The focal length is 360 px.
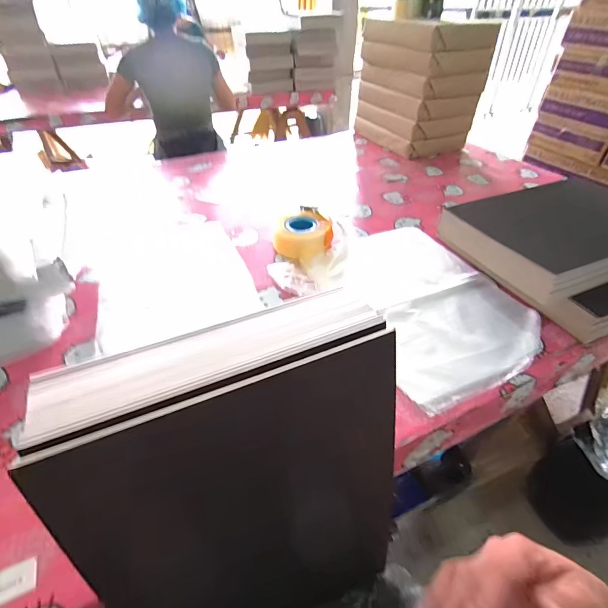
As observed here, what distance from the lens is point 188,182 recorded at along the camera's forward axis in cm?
110.5

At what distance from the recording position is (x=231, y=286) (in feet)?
2.31

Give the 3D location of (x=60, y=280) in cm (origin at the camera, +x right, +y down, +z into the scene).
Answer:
(-40.1, -3.9, 59.6)

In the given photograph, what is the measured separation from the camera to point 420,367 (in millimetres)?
592

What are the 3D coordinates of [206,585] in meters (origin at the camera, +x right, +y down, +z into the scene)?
(-0.112, 0.324, 0.417)

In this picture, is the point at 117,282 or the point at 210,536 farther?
the point at 117,282

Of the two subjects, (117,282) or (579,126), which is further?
(579,126)

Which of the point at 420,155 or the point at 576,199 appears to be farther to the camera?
the point at 420,155

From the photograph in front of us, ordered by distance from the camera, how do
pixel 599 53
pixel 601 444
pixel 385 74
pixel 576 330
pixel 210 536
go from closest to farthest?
1. pixel 210 536
2. pixel 576 330
3. pixel 601 444
4. pixel 385 74
5. pixel 599 53

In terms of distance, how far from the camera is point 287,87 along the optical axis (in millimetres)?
2095

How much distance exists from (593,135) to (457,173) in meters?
0.92

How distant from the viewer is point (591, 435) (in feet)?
3.32

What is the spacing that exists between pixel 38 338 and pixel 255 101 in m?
1.92

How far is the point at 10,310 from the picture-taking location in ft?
1.90

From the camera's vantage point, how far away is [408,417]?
1.668 feet

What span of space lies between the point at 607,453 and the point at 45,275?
1.39 meters

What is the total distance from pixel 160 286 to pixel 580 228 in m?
0.78

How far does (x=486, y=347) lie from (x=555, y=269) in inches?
8.94

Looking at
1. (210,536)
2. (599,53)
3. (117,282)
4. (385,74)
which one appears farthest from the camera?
(599,53)

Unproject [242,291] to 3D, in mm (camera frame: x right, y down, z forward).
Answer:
(-117, -25, 692)

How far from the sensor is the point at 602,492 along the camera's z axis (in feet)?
3.96

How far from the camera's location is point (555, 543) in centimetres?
117.1

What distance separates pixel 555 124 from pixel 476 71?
0.84 m
